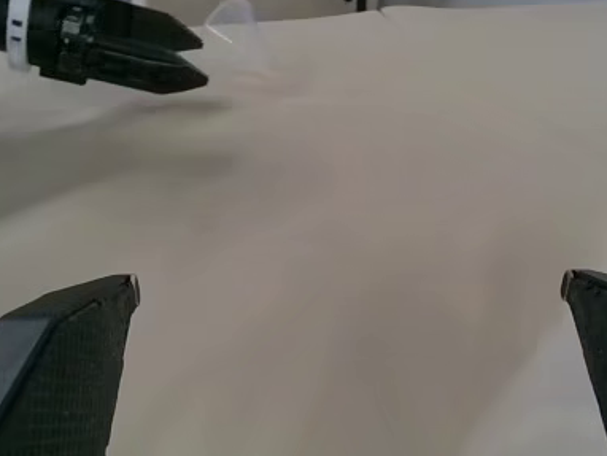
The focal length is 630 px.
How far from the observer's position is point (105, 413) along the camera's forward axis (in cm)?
8.7

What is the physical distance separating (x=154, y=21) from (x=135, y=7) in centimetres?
1.4

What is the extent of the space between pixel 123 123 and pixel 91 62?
57mm

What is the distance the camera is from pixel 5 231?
32.4 cm

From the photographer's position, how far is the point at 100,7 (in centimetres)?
37.7

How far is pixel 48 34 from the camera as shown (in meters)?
0.37

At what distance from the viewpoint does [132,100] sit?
451mm

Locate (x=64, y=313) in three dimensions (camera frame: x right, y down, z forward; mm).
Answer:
(-28, 10, 75)

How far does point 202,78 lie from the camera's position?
405mm

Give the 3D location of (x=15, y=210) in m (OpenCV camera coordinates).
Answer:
(-0.154, -0.009, 0.341)

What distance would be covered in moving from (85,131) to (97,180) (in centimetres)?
6.4

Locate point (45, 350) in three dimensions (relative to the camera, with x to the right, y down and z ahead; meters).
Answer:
(-0.028, 0.013, 0.068)

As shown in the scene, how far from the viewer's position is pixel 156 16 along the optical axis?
0.41 metres

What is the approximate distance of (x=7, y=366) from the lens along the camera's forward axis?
65mm

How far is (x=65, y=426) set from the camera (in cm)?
7.2
